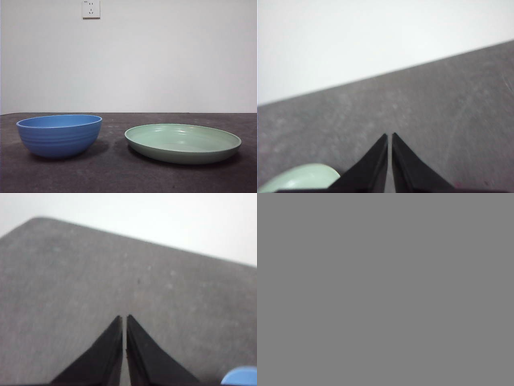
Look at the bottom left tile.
If the hand keeps moving straight where it points, how far until the fingertips are level with the blue bowl at pixel [251, 377]?
approx. 109mm
Could you work out how far sideways the hand has to go to line up with the blue bowl at pixel [251, 377]?
right by 157mm
In the tool frame, what's the up-or-down component of the offset to the blue bowl at pixel [251, 377] from the tool axis?
down by 155mm
